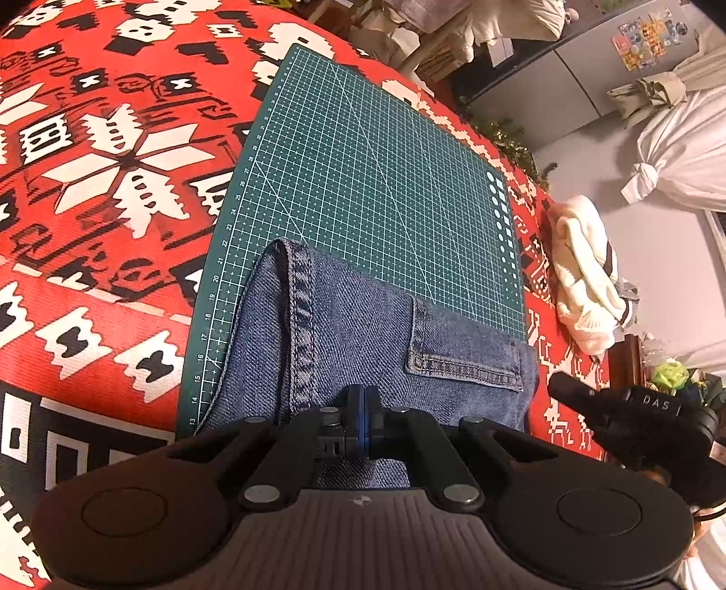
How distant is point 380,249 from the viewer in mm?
228

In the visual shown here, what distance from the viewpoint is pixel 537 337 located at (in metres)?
0.339

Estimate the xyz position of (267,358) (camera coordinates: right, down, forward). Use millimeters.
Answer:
(-44, 19, 152)

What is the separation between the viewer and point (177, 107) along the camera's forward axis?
0.159 meters

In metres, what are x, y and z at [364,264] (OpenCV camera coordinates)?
(0.001, -0.034, 0.217)

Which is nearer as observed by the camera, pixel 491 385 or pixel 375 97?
pixel 491 385

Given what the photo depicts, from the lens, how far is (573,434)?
1.178 feet

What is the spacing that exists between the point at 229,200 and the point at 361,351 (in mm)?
110

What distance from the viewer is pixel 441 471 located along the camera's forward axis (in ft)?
0.228

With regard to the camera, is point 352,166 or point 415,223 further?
point 415,223

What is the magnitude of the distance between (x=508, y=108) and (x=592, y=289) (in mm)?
1495

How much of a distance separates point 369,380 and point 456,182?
238mm

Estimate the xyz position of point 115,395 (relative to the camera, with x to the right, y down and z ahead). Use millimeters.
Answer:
(-112, 35, 120)

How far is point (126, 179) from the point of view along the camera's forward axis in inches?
5.41

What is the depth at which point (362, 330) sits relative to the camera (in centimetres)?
16.9

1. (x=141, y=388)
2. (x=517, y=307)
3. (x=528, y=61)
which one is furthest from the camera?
(x=528, y=61)

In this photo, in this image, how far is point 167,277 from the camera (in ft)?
0.477

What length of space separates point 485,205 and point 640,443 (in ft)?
0.900

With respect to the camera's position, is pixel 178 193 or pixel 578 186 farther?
pixel 578 186

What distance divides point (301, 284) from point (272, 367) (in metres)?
0.041

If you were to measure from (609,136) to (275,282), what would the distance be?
1.951 meters

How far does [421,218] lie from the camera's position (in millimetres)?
262

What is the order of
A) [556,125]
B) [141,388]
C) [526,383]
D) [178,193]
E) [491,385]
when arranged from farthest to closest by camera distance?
1. [556,125]
2. [526,383]
3. [491,385]
4. [178,193]
5. [141,388]
